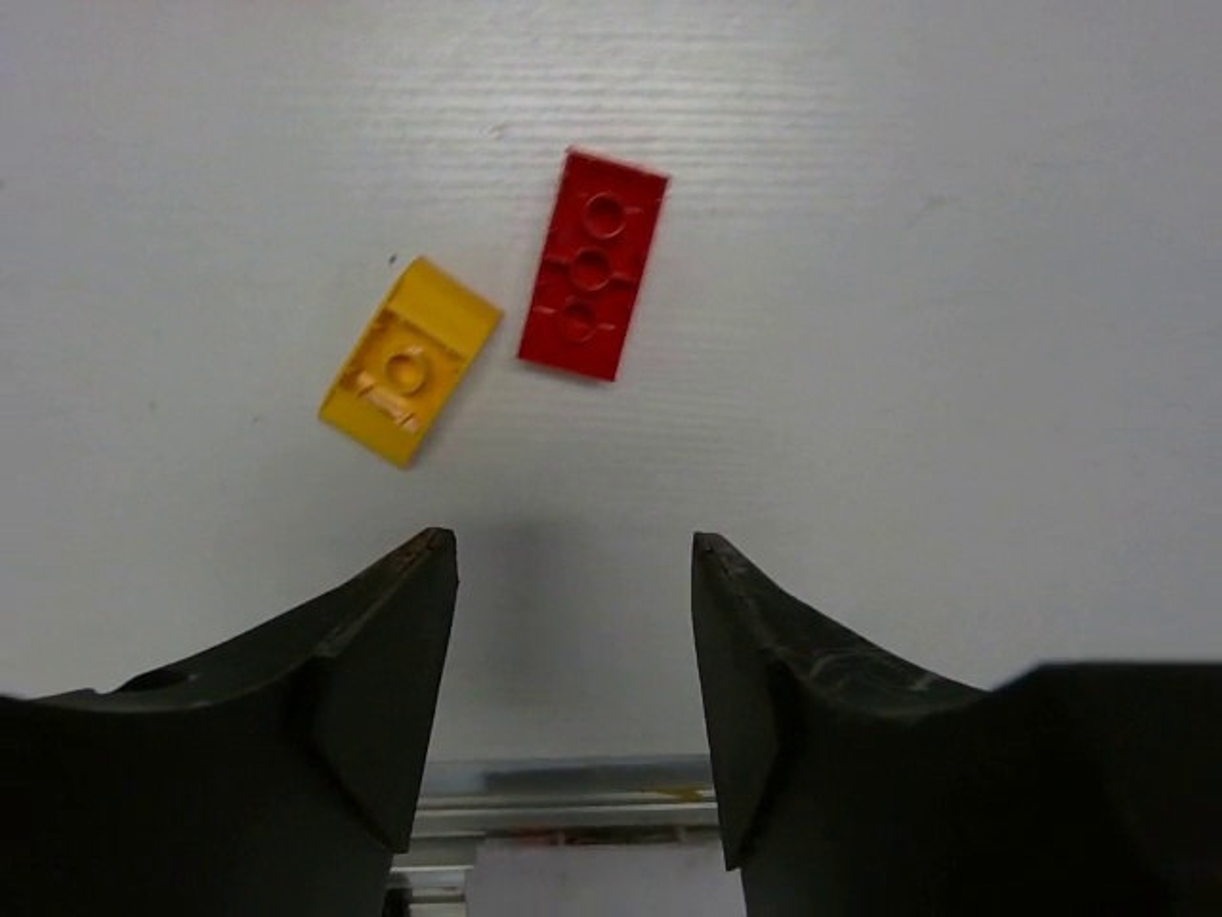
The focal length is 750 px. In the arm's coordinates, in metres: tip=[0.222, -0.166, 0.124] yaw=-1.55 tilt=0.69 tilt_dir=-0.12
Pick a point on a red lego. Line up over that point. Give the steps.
Red lego: at (608, 201)
Spot straight below the gripper: (545, 449)
Error right in the image ≈ 0.019 m
Error up in the image ≈ 0.079 m
Image right, in the arm's axes = (cos(yaw), sin(yaw)) = (cos(-1.55), sin(-1.55)) = (0.021, -1.000)
Image up, in the arm's axes = (-sin(yaw), cos(yaw)) = (1.000, 0.021)
Move = error right · image right + error up · image up = 0.019 · (0.021, -1.000) + 0.079 · (1.000, 0.021) = (0.079, -0.017) m
Target = tip + move = (0.222, -0.166) + (0.079, -0.017) = (0.301, -0.183) m
Distance to move = √(0.079² + (-0.017)²) = 0.081 m
Lined up to begin with (within 0.02 m)? 0.081 ≥ 0.02, so no
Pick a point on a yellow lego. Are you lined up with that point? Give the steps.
Yellow lego: at (430, 325)
Spot straight below the gripper: (545, 449)
Error right in the image ≈ -0.035 m
Error up in the image ≈ 0.043 m
Image right, in the arm's axes = (cos(yaw), sin(yaw)) = (cos(-1.55), sin(-1.55)) = (0.021, -1.000)
Image up, in the arm's axes = (-sin(yaw), cos(yaw)) = (1.000, 0.021)
Move = error right · image right + error up · image up = -0.035 · (0.021, -1.000) + 0.043 · (1.000, 0.021) = (0.042, 0.036) m
Target = tip + move = (0.222, -0.166) + (0.042, 0.036) = (0.264, -0.130) m
Distance to move = √(0.042² + 0.036²) = 0.055 m
Lined up (within 0.02 m)? 0.055 ≥ 0.02, so no
